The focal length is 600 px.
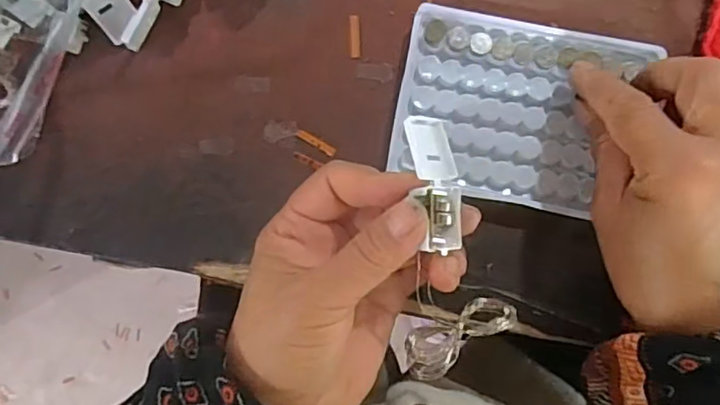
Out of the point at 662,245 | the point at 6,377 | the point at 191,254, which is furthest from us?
the point at 6,377

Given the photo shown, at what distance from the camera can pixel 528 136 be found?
309 mm

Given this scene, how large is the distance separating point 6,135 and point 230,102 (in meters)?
0.108

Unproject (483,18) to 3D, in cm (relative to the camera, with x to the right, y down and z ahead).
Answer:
(6.4, -9.6, 31.3)

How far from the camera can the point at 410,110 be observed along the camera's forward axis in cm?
31.0

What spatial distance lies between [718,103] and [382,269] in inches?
6.07

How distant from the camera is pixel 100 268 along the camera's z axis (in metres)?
1.028

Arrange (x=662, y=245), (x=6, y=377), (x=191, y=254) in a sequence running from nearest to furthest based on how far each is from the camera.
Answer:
(x=662, y=245) < (x=191, y=254) < (x=6, y=377)

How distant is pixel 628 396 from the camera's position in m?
0.262

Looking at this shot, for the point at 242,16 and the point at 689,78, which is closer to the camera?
the point at 689,78

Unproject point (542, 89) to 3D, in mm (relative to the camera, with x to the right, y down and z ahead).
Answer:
(95, -59, 311)

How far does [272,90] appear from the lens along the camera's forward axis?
31.4 cm

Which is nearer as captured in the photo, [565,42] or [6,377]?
[565,42]

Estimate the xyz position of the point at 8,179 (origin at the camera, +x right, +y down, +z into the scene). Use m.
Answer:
(-0.182, -0.012, 0.310)

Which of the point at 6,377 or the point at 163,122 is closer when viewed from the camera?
the point at 163,122

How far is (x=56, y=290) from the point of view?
3.330ft

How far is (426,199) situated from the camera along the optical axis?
23.5cm

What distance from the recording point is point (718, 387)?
0.796ft

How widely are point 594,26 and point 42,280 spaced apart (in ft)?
3.241

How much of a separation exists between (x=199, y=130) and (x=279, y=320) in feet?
0.409

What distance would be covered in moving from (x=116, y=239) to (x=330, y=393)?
0.463 feet

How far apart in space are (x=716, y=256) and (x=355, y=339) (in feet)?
0.498

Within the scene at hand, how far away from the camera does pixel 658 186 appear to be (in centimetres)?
24.2
